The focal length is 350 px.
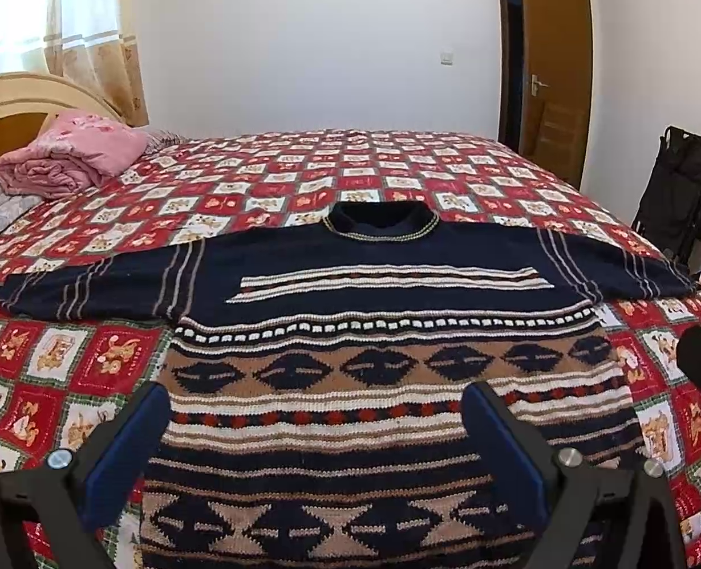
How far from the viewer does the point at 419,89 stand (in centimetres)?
210.1

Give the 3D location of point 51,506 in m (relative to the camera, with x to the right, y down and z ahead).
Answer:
(-0.058, 0.045, 0.039)

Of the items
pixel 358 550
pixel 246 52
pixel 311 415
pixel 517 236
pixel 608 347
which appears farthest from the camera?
pixel 246 52

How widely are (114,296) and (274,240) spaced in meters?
0.233

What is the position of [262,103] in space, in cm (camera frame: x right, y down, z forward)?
(-55.7, -120.5, 204.5)

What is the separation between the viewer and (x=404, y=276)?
407 millimetres

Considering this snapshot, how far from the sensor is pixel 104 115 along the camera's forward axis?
1300mm

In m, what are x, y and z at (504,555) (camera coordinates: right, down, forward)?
(0.111, 0.182, 0.167)

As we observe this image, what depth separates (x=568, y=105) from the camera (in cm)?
193.9

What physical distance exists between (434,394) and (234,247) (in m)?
0.340

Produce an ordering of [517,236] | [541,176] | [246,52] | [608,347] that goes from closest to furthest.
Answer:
[608,347] < [517,236] < [541,176] < [246,52]

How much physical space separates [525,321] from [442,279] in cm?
11.0

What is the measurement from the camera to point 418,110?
2.177 metres

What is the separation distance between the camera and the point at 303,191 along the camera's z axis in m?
0.715

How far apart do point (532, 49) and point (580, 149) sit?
0.825 m

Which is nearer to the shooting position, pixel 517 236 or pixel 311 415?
pixel 311 415

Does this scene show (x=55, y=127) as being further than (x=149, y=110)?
No

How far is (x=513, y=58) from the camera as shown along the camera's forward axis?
6.344 feet

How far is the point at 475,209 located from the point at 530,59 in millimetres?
2061

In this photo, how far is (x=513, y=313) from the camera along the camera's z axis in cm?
35.1

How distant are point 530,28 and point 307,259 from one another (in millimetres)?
2466

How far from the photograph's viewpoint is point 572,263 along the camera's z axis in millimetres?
444

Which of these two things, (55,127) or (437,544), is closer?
(437,544)
